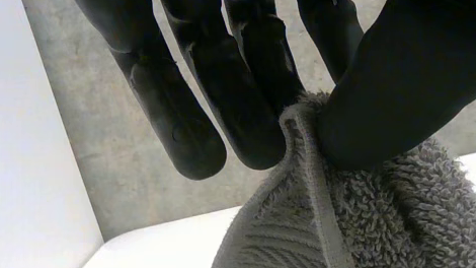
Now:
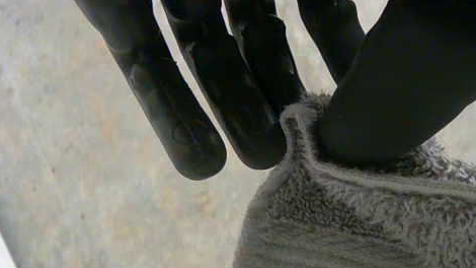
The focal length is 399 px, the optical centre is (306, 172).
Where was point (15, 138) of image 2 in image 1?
out of view
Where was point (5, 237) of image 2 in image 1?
out of view
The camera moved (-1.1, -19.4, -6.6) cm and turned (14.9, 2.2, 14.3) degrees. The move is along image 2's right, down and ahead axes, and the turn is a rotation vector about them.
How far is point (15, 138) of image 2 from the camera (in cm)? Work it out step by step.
Same point in image 1: out of view, so can't triangulate
Depth by eye ≈ 65.7 cm
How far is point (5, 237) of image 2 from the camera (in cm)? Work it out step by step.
Same point in image 1: out of view, so can't triangulate
Depth by eye ≈ 64.4 cm
